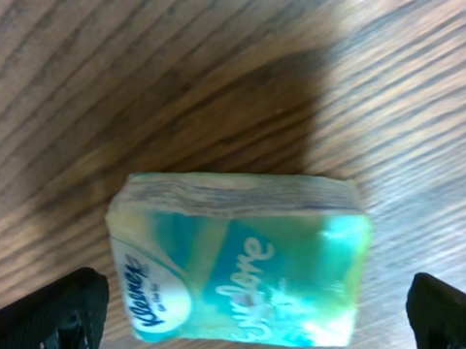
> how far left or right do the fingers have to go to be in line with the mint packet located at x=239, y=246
left: 0.3 centimetres
